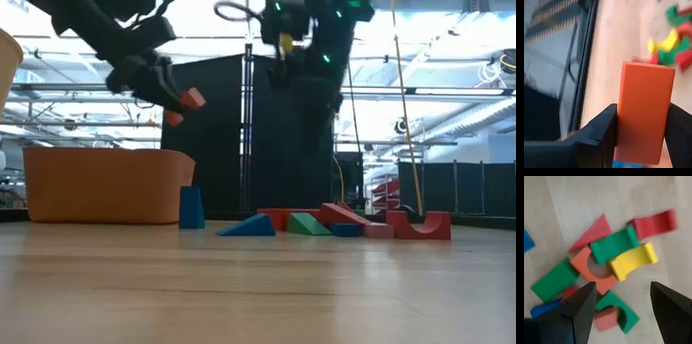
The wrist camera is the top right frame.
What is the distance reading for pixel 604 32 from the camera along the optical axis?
470 millimetres

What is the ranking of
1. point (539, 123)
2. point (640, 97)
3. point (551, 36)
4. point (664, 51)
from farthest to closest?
point (551, 36) → point (539, 123) → point (664, 51) → point (640, 97)

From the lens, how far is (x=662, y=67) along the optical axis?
81 mm

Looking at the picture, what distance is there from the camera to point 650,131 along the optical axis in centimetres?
8.7

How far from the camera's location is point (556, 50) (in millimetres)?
2230

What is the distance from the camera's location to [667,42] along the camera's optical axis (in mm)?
315

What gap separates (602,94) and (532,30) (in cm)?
316.3

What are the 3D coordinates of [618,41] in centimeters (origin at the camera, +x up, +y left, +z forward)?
(11.6, -3.0, 42.1)

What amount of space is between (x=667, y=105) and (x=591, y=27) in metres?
0.468

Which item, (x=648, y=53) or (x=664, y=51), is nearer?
(x=664, y=51)

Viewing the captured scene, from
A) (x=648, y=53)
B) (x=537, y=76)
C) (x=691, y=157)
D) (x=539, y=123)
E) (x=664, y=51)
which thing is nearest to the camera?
(x=691, y=157)

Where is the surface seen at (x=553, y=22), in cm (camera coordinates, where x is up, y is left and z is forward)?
(101.8, 90.6, 266.9)

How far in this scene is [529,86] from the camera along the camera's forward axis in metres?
1.523

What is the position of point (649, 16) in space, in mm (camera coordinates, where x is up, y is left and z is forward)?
(178, -110, 396)

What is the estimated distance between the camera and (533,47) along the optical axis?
2.673 meters

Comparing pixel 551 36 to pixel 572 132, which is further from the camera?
pixel 551 36

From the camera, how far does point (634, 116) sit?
8.7cm

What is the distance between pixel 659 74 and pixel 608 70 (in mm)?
321

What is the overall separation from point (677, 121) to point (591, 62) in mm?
389

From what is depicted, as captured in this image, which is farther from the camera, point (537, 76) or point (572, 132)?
point (537, 76)

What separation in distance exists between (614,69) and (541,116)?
1.293 m

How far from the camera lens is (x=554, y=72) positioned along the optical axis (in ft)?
6.700

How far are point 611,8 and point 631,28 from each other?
0.456 ft
